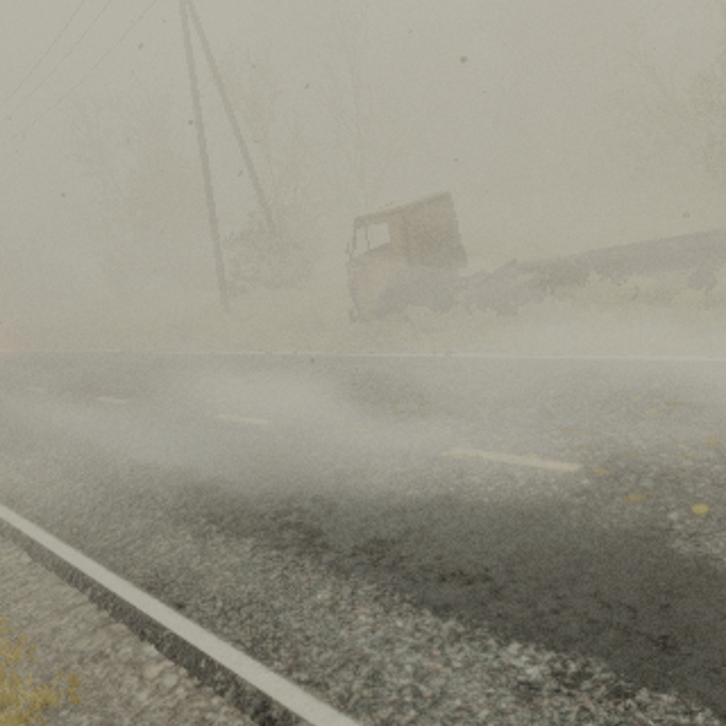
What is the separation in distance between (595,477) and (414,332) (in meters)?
9.41

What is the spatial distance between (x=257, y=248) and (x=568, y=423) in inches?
779

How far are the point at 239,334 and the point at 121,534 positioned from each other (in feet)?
42.3

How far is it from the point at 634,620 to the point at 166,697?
11.0 ft

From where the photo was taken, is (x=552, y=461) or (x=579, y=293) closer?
(x=552, y=461)

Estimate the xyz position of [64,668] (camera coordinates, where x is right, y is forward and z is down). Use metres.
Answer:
(-2.61, 5.79, 2.67)

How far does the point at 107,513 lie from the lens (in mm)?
8649

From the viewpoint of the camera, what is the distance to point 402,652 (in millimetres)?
4899

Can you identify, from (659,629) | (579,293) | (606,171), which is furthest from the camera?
(606,171)

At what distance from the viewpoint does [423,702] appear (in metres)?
4.40

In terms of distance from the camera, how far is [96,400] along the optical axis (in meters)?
15.2

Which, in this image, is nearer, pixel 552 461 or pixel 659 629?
pixel 659 629

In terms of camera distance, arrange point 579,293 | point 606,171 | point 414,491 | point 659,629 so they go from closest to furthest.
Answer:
point 659,629 < point 414,491 < point 579,293 < point 606,171

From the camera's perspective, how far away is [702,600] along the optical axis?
4827mm

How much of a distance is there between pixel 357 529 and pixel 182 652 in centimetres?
201

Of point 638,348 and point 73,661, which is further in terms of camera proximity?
point 638,348

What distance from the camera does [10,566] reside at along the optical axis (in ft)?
26.6

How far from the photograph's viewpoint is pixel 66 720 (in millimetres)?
5082

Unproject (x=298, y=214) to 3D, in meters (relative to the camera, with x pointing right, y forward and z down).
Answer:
(-2.87, 31.02, -5.99)
